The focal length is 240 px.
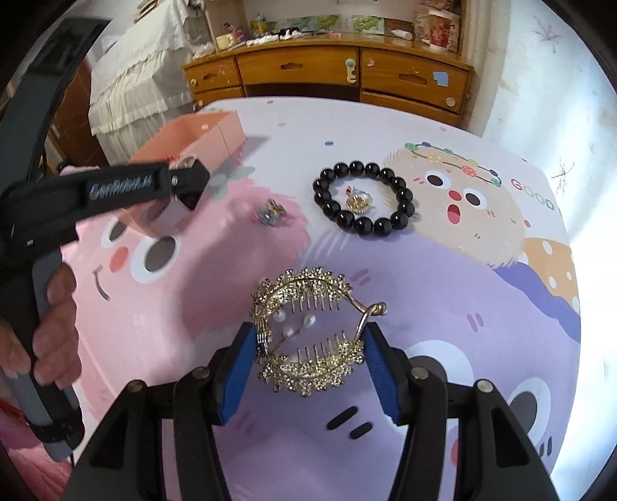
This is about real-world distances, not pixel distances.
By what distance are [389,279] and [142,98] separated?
1.501m

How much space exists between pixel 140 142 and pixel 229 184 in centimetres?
155.8

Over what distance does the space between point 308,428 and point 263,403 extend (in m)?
0.033

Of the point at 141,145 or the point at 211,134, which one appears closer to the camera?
the point at 211,134

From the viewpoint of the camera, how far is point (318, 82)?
0.640 meters

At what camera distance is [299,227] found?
19.4cm

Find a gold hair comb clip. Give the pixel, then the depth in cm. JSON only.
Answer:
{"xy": [308, 335], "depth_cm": 12.5}

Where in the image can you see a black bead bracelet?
(364,198)

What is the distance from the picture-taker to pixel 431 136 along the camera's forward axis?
0.253 metres

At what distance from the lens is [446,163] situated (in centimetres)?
22.2

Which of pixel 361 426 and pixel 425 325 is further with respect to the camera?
pixel 425 325

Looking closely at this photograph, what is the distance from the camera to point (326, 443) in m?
0.114

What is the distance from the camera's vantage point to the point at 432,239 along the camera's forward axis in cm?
17.5

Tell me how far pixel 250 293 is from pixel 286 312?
51mm

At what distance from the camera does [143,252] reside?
204 millimetres

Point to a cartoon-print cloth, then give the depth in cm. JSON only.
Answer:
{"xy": [424, 308], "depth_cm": 14.9}

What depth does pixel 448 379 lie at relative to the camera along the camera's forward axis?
0.123m

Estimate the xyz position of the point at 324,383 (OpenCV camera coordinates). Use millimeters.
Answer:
(7, 60, 110)

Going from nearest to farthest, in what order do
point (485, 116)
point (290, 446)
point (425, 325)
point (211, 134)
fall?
1. point (290, 446)
2. point (425, 325)
3. point (211, 134)
4. point (485, 116)

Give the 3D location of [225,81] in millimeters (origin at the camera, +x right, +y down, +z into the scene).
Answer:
(-361, -793, 736)

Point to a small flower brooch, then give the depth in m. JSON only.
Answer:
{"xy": [269, 214], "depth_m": 0.198}
